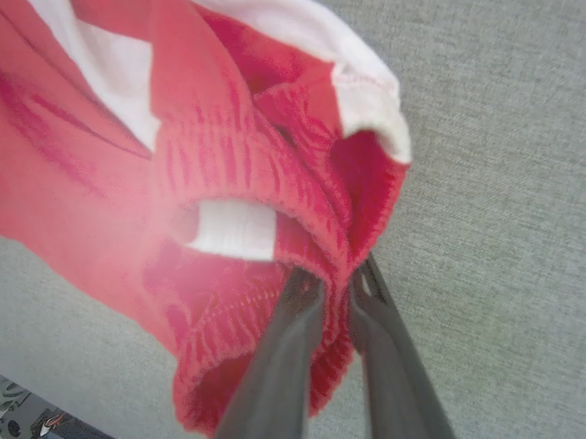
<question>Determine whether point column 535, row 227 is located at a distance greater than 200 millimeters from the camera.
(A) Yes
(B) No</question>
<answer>B</answer>
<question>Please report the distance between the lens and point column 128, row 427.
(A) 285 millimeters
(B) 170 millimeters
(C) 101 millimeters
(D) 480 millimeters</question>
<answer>B</answer>
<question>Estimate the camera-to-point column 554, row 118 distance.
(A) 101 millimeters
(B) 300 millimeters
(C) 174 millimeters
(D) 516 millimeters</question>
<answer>A</answer>
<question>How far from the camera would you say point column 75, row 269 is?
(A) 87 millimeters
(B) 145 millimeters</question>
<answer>B</answer>
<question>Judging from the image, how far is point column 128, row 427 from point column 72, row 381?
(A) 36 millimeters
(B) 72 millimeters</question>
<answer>A</answer>
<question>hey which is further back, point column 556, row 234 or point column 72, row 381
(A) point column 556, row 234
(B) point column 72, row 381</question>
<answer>B</answer>
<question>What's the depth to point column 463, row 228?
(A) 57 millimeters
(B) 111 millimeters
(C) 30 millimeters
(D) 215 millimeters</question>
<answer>B</answer>
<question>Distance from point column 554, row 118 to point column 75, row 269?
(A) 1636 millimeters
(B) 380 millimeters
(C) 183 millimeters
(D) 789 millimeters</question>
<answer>C</answer>
